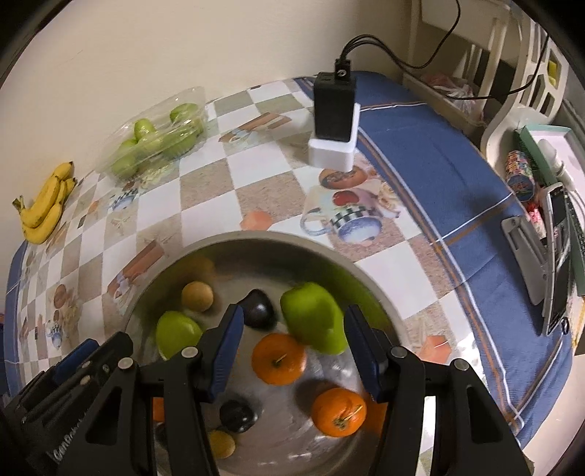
### Depth check: which is nearer the camera, pixel (464, 237) or pixel (315, 430)? Use a full sentence.
Checking pixel (464, 237) against pixel (315, 430), the one with less depth is pixel (315, 430).

### Depth check: which is nearer the camera, pixel (200, 197) or pixel (428, 405)? Use a full sentence.
Checking pixel (200, 197) against pixel (428, 405), the one with less depth is pixel (428, 405).

### Depth check: which is nearer the camera, pixel (232, 154) or pixel (168, 372)? Use a full sentence.
Checking pixel (232, 154) against pixel (168, 372), the one with less depth is pixel (168, 372).

